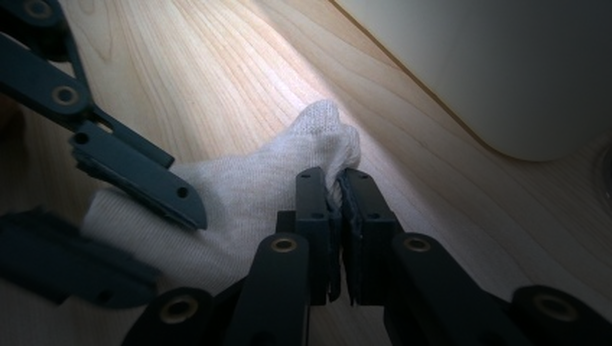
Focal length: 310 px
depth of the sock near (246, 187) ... 0.093 m
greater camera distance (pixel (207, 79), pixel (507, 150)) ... pixel (207, 79)
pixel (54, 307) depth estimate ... 0.109 m
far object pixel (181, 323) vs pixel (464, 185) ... pixel (464, 185)
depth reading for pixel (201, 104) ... 0.155 m
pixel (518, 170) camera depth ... 0.135 m
